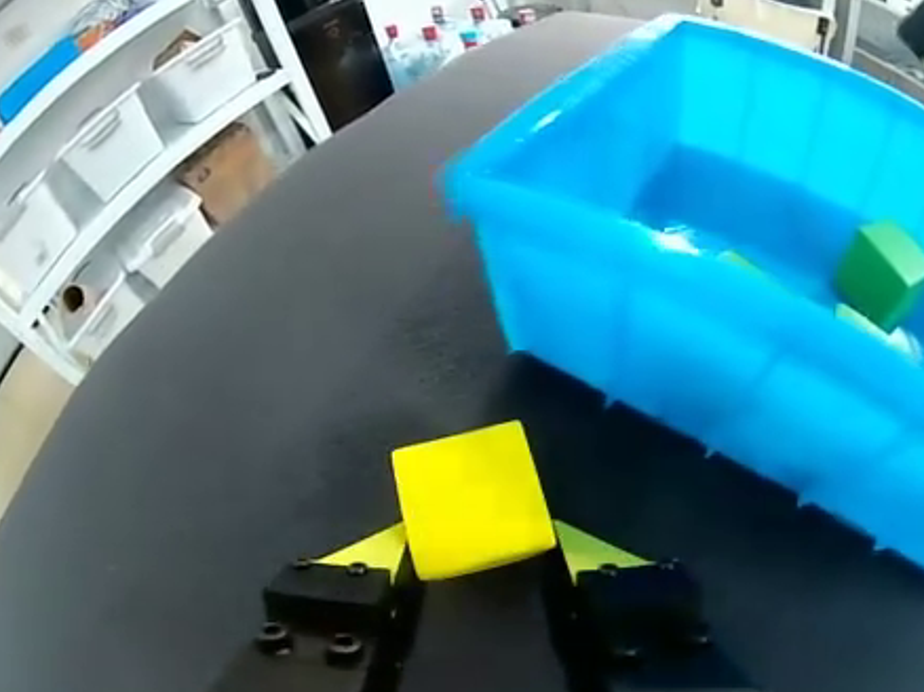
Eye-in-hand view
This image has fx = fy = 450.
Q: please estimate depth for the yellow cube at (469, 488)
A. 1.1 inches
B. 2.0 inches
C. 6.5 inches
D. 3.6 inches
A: D.
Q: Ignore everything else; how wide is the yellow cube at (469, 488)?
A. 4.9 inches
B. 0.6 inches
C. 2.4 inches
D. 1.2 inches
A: D.
